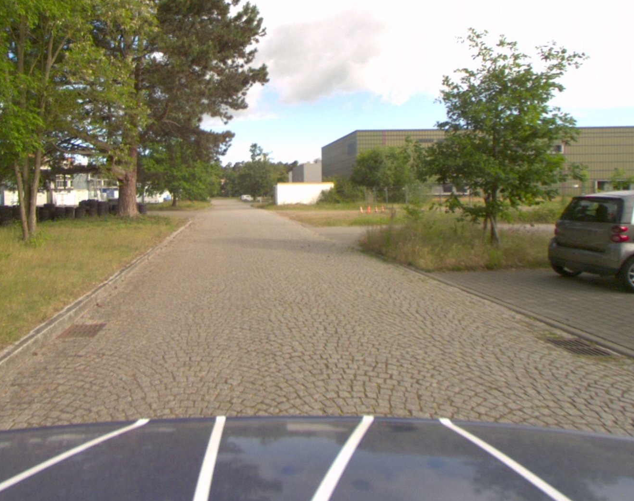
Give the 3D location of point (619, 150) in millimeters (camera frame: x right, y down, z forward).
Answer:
(40829, -14560, 70782)

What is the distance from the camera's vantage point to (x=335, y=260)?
11.7m

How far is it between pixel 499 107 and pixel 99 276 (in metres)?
9.38

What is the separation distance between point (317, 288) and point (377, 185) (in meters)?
42.0

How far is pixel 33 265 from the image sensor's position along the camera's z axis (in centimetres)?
795

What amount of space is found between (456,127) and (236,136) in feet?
58.7

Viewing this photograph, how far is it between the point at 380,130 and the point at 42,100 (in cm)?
5740

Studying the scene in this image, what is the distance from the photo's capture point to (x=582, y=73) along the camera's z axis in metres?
10.7

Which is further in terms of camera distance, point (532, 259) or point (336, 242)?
point (336, 242)

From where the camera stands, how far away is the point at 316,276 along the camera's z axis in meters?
9.35

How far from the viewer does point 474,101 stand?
11296 millimetres

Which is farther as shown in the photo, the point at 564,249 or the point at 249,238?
the point at 249,238

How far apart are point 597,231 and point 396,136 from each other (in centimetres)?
5832

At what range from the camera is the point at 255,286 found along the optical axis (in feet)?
26.7

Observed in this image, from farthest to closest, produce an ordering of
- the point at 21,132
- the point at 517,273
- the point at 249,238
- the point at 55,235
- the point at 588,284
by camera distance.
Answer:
the point at 249,238
the point at 55,235
the point at 517,273
the point at 588,284
the point at 21,132

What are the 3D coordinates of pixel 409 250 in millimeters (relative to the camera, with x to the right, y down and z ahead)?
(2046, -43, 11241)

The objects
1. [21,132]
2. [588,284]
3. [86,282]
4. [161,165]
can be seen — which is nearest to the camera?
[86,282]

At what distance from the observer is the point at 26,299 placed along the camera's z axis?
5648 millimetres

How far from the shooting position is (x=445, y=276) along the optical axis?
9.90 m

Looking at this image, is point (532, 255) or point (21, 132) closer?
point (21, 132)

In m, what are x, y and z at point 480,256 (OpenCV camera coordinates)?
(3.44, 0.06, 10.84)

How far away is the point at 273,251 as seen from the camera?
1300 cm

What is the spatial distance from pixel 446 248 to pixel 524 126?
123 inches
